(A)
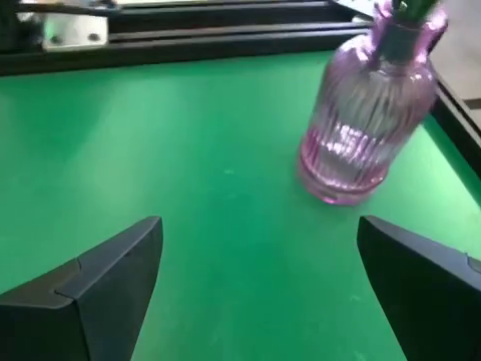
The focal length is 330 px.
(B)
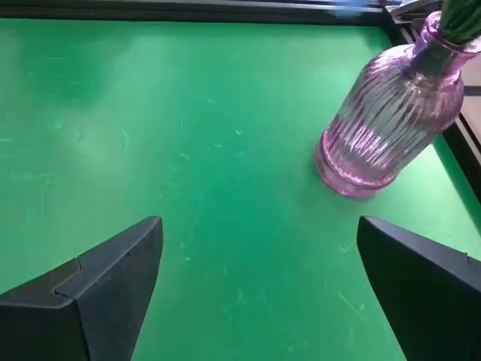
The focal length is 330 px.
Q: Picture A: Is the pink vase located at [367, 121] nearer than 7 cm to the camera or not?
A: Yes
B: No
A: B
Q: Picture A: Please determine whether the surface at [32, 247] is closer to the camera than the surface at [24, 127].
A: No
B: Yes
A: B
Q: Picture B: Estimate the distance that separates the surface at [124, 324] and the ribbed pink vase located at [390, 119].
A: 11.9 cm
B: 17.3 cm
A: B
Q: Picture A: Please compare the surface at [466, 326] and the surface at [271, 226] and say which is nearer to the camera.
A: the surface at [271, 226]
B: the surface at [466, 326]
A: B
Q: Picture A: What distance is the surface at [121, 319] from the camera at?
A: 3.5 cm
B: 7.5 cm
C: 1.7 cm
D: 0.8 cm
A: B
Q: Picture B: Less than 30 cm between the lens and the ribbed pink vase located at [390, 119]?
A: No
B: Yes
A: B
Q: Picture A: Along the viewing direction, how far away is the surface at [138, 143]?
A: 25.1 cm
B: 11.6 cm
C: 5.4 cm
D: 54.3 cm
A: A
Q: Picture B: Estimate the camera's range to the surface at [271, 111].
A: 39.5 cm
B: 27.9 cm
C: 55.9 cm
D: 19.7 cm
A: B
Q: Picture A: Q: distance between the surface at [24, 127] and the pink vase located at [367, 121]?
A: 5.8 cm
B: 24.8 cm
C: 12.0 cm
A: B
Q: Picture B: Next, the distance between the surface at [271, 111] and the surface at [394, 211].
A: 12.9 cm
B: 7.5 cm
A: A
